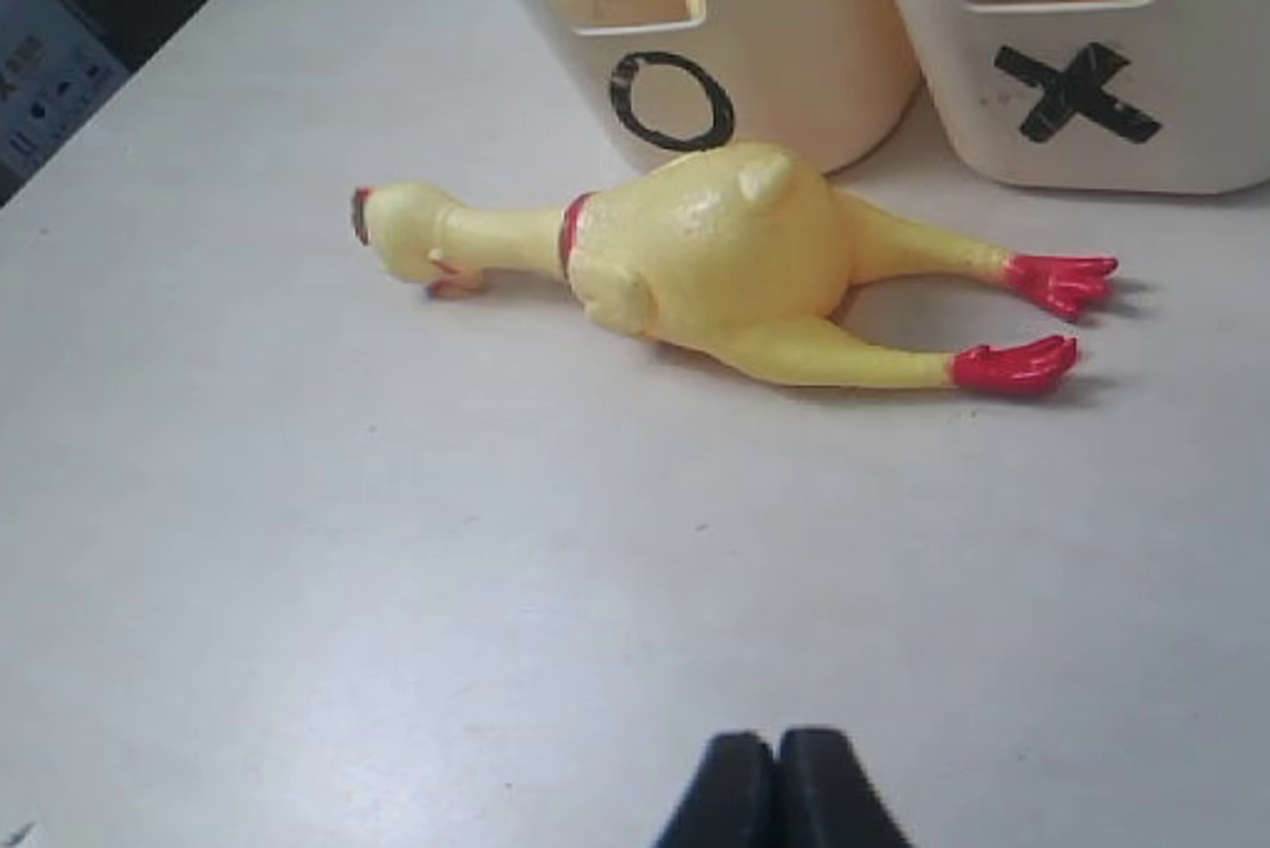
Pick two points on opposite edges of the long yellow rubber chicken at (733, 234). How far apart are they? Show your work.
True size ≈ 8.4 cm
Edges: (701, 354), (759, 143)
Apparent size = sqrt((759 - 701)^2 + (354 - 143)^2) = 219 px
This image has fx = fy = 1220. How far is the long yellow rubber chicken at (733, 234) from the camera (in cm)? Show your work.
Depth = focal length * true size / apparent size = 1220 * 8.4 / 219 = 46.8 cm
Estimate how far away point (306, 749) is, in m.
0.470
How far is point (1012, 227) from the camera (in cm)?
49.9
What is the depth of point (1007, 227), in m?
0.500
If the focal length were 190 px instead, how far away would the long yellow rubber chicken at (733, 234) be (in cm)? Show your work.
Depth = focal length * true size / apparent size = 190 * 8.4 / 219 = 7.3 cm
